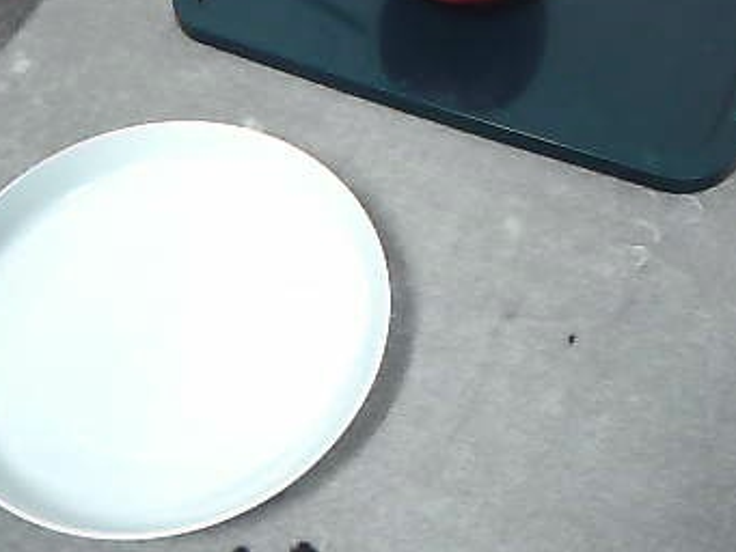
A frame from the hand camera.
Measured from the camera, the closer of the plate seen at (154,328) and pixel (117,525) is pixel (117,525).
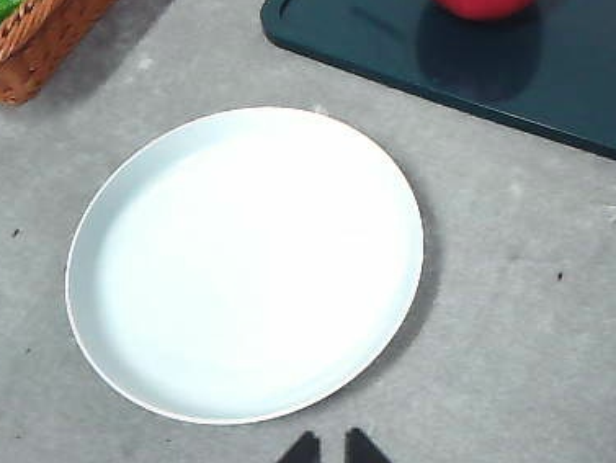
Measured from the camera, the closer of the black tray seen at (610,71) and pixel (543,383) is pixel (543,383).
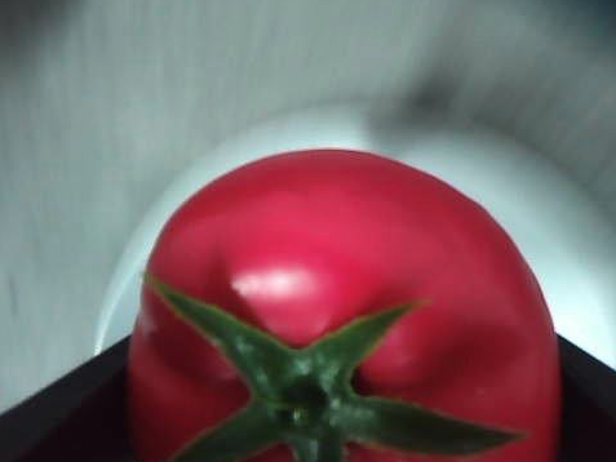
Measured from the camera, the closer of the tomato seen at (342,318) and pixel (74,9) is the tomato seen at (342,318).
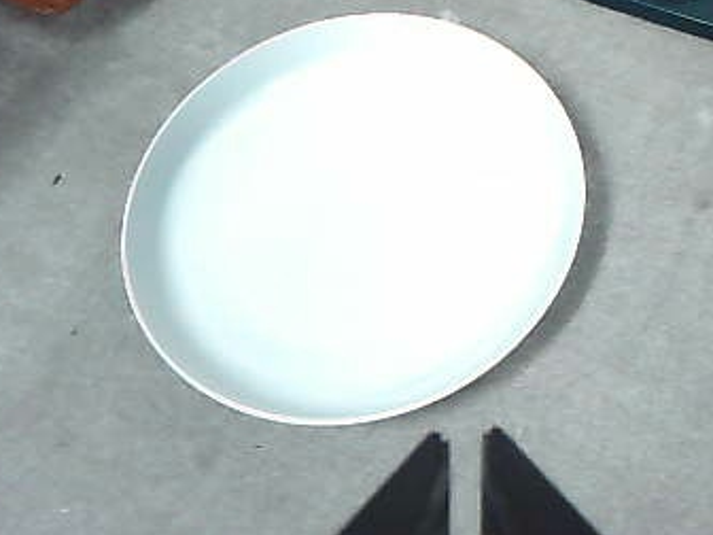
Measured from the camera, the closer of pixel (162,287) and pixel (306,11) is pixel (162,287).
